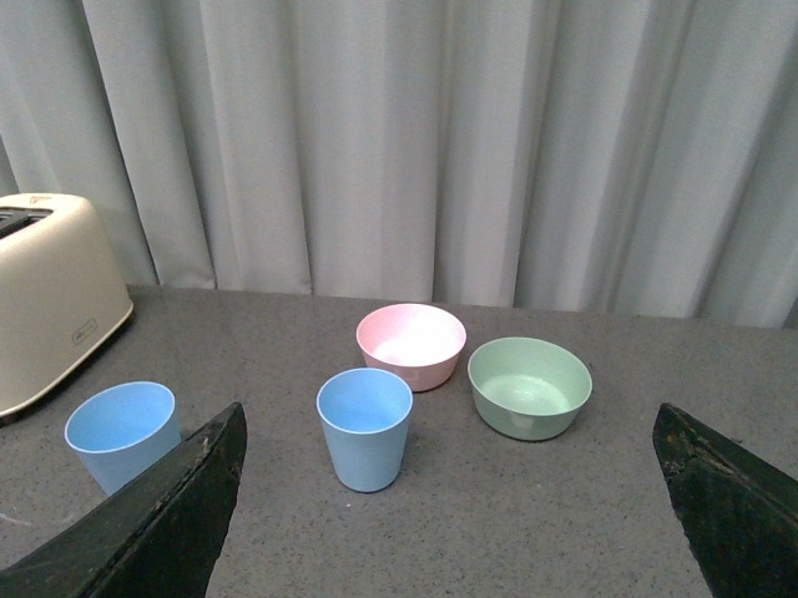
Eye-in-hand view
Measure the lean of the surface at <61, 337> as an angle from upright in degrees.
4 degrees
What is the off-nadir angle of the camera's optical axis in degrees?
60 degrees
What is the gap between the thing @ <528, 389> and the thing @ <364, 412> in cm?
7 centimeters
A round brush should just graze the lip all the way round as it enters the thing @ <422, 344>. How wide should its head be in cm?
12 centimeters
